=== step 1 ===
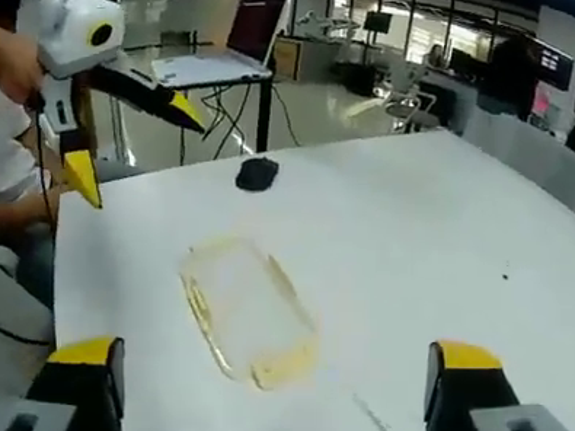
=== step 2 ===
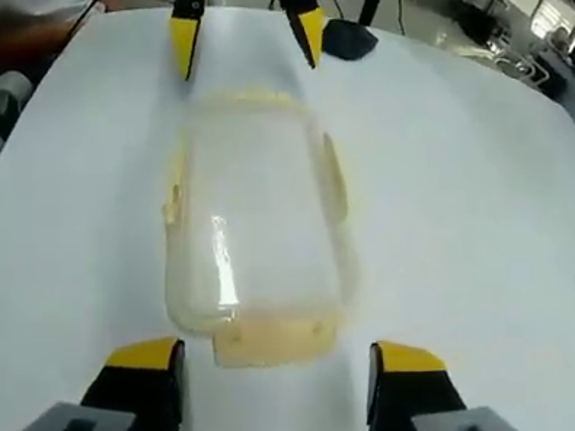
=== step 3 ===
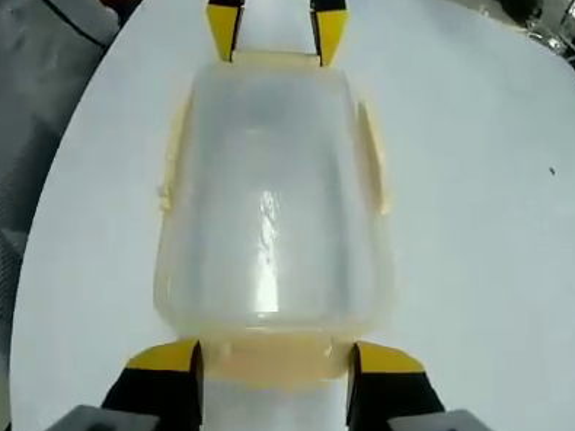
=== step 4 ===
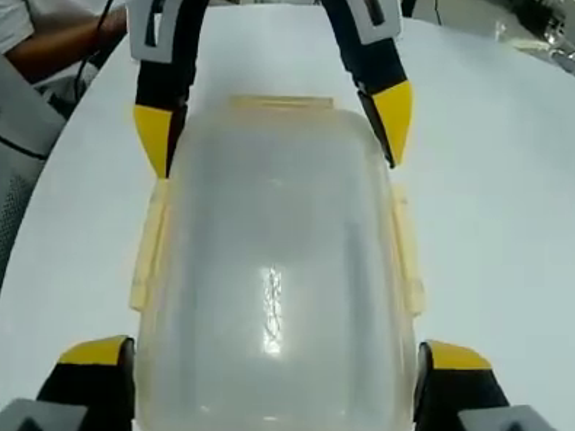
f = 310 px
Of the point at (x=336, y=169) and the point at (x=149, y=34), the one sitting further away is the point at (x=336, y=169).
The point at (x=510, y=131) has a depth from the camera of 284 mm.
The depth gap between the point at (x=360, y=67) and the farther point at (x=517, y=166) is 134 mm.
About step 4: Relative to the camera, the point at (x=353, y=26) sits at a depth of 112 mm.
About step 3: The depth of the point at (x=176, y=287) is 185 mm.
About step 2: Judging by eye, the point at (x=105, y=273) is 151 mm from the camera.
